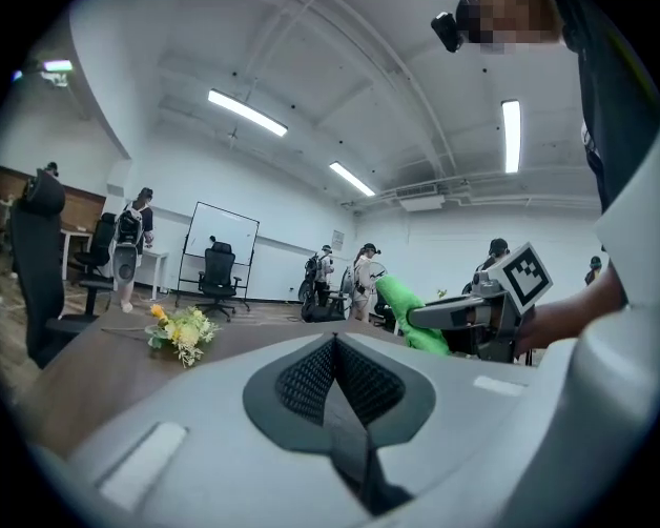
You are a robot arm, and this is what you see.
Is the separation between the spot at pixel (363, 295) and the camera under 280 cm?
Yep

